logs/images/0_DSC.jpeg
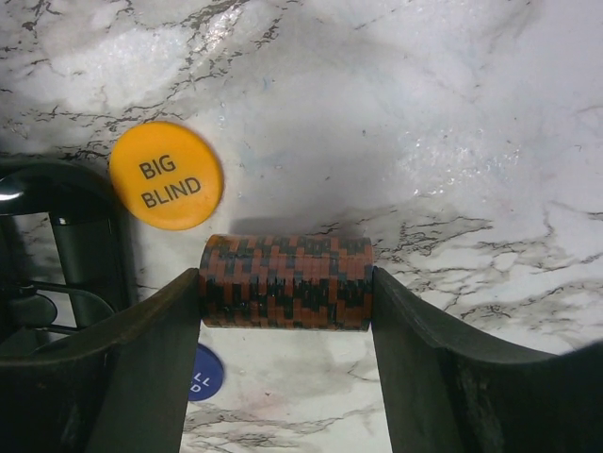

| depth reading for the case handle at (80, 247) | 157 millimetres |
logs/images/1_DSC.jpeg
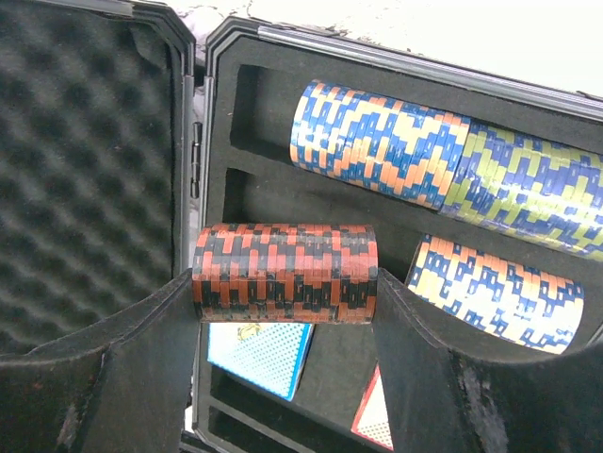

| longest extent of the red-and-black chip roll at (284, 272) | 64 millimetres |
